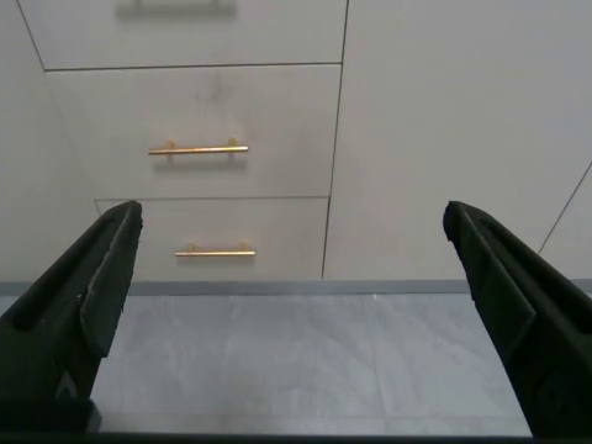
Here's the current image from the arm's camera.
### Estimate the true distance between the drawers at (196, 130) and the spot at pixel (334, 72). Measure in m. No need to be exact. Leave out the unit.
0.23

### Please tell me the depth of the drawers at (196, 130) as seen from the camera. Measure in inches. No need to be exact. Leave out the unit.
25

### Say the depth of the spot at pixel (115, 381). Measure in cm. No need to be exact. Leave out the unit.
79

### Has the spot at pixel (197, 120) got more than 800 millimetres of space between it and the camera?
No

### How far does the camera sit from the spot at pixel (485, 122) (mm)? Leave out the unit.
667

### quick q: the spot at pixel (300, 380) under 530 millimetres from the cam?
No

